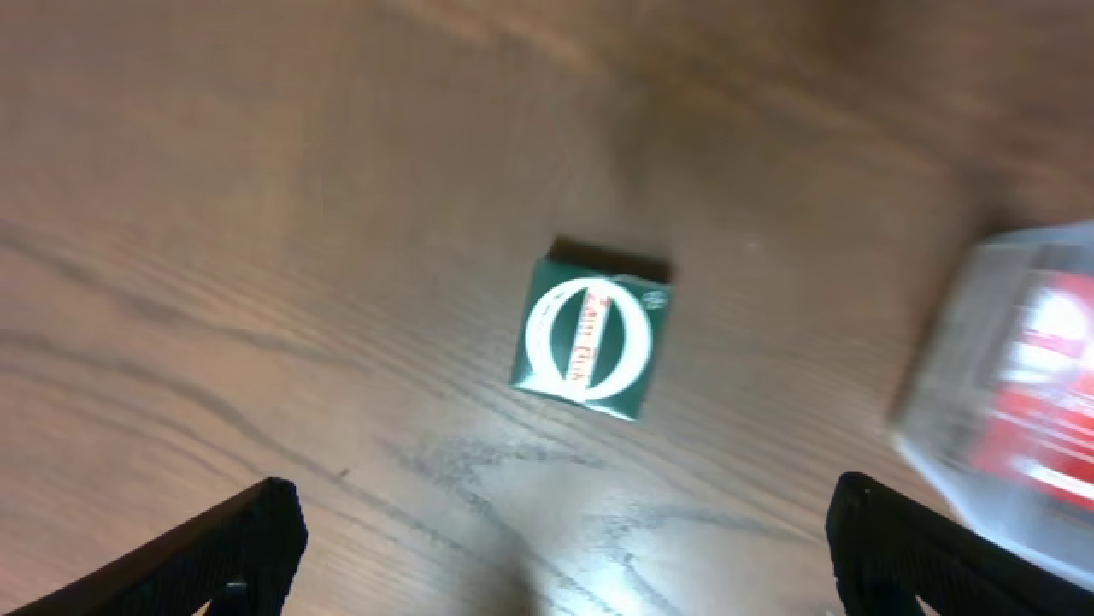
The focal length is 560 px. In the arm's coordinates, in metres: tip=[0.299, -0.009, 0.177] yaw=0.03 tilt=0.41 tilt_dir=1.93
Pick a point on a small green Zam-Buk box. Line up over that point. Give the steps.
Small green Zam-Buk box: at (594, 310)
Going straight down, the gripper lands at: (596, 357)
Error right in the picture ≈ -0.001 m
Error up in the picture ≈ 0.021 m
Picture right, in the arm's axes = (cos(yaw), sin(yaw)) = (cos(0.03), sin(0.03)) = (1.000, 0.030)
Picture up, in the arm's axes = (-sin(yaw), cos(yaw)) = (-0.030, 1.000)
Move = error right × picture right + error up × picture up = -0.001 × (1.000, 0.030) + 0.021 × (-0.030, 1.000) = (-0.002, 0.021) m
Target = tip + move = (0.299, -0.009) + (-0.002, 0.021) = (0.297, 0.012) m
Distance to move = √((-0.002)² + 0.021²) = 0.021 m
Lined up already (within 0.02 m)? 0.021 ≥ 0.02, so no
